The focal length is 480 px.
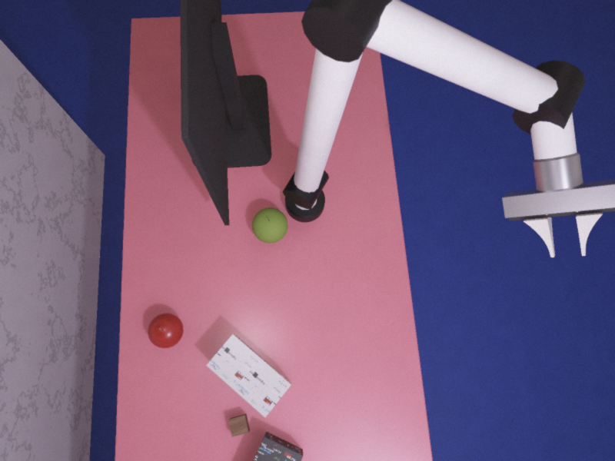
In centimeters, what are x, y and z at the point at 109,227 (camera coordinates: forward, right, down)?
(173.3, -71.9, -1.0)

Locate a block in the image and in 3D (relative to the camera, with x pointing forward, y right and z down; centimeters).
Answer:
[239,425], at (85.0, -12.1, 34.7)

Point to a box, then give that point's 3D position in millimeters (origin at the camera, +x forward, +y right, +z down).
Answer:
[249, 375], at (829, -101, 252)

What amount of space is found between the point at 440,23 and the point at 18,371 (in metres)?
1.216

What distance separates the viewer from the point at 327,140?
654 millimetres

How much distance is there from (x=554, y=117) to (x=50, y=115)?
1.355 m

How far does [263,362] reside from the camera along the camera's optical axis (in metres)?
0.836

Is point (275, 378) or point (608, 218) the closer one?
point (275, 378)

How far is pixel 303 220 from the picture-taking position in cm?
97.0

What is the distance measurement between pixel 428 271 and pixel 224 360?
3.475ft

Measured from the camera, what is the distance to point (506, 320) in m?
1.676

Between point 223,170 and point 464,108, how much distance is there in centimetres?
138.4

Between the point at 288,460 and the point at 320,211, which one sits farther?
the point at 320,211

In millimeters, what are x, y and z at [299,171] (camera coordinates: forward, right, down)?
(789, -13, -97)

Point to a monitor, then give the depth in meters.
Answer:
(207, 103), 0.693 meters

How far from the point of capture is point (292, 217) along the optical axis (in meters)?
0.983

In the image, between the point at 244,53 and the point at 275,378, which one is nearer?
the point at 275,378

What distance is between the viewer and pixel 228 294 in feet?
3.096

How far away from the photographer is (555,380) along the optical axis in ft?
5.324

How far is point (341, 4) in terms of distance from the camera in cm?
39.6
